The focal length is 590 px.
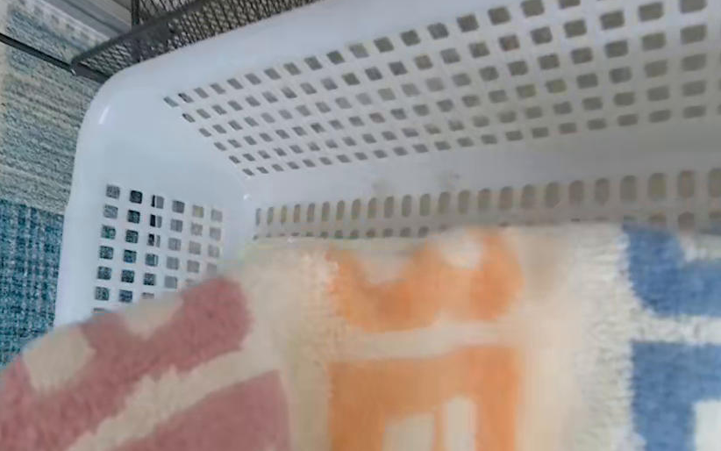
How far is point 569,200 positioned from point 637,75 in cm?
6.0

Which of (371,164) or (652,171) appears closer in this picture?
(652,171)

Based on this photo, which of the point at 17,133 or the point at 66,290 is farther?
the point at 17,133

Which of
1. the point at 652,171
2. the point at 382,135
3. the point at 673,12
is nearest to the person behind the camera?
the point at 673,12

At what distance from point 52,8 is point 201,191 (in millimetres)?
194

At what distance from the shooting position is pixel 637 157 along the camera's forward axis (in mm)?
272

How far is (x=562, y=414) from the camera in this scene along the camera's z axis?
13.4cm

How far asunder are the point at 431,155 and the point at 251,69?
0.097m

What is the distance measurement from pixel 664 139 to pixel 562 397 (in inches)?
6.42

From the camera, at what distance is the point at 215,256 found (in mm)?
348

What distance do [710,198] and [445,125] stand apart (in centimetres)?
10.3

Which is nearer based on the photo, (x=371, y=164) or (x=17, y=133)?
(x=371, y=164)

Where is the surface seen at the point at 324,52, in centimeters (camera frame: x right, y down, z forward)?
(-1.7, -6.5, 24.6)

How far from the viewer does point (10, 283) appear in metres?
0.344

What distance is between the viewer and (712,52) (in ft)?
0.736

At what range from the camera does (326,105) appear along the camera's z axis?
0.909 feet

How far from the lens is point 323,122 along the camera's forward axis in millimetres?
291

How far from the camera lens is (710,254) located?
13.0 centimetres

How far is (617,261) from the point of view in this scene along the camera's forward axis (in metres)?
0.134

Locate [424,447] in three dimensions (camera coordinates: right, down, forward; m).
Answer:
(0.012, 0.043, 0.124)

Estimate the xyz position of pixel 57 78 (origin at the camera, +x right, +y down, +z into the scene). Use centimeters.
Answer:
(-22.1, -10.1, 40.2)

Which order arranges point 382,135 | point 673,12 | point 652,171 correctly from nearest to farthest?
point 673,12
point 652,171
point 382,135

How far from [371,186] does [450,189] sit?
0.136 feet
